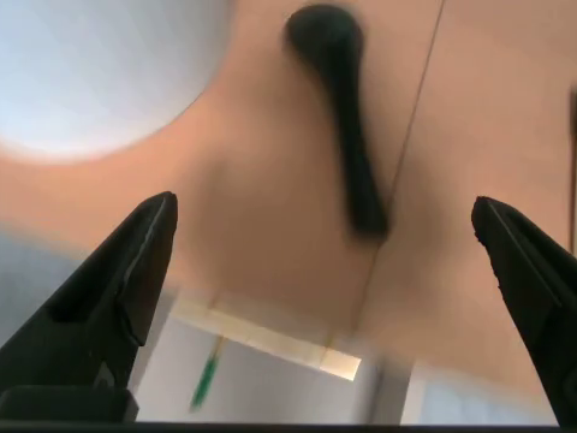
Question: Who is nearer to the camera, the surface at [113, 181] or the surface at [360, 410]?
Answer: surface at [113, 181]

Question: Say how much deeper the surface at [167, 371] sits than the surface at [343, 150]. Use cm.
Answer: 32.9

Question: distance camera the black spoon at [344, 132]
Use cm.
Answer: 18.2

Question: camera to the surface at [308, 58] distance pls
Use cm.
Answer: 20.2

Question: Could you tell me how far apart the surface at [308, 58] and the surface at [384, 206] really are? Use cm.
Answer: 8.7

